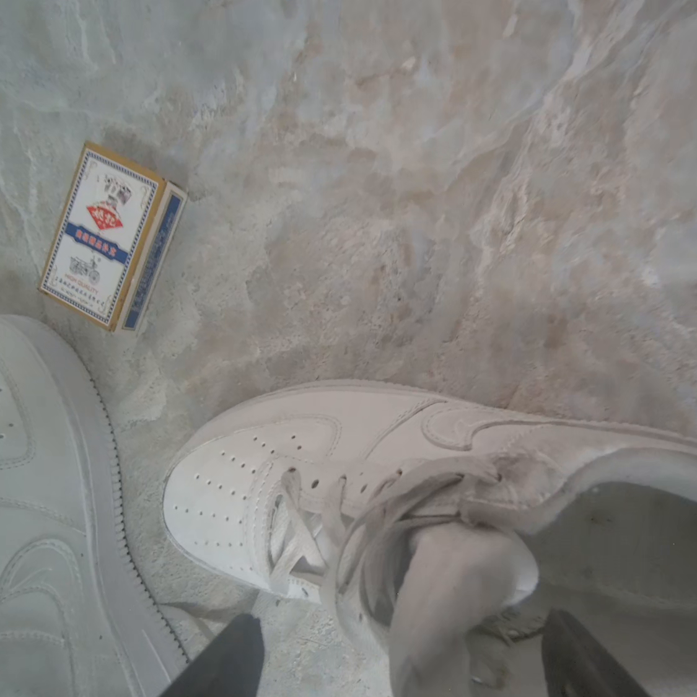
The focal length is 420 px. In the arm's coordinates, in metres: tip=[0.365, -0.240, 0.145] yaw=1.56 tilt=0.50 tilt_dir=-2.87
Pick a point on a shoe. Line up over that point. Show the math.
Shoe: at (370, 520)
Spot straight below the gripper: (404, 626)
Gap right in the image ≈ -0.012 m
Gap up in the image ≈ 0.017 m
Image right, in the arm's axes = (cos(yaw), sin(yaw)) = (cos(1.56), sin(1.56)) = (0.011, 1.000)
Image up, in the arm's axes = (-sin(yaw), cos(yaw)) = (-1.000, 0.011)
Move = gap right × image right + gap up × image up = -0.012 × (0.011, 1.000) + 0.017 × (-1.000, 0.011) = (-0.017, -0.012) m
Target = tip + move = (0.365, -0.240) + (-0.017, -0.012) = (0.348, -0.252) m
Distance to move = √((-0.017)² + (-0.012)²) = 0.021 m
Lined up before the move (within 0.02 m)? 0.021 ≥ 0.02, so no
